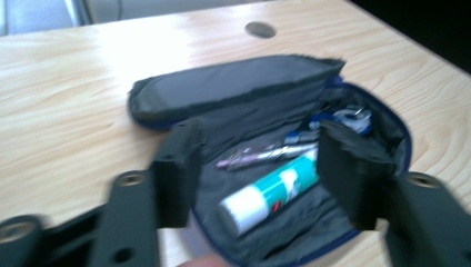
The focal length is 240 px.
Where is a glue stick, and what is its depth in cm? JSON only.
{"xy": [246, 208], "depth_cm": 16.2}
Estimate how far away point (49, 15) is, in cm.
151.4
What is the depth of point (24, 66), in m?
0.261
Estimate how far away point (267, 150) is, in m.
0.217
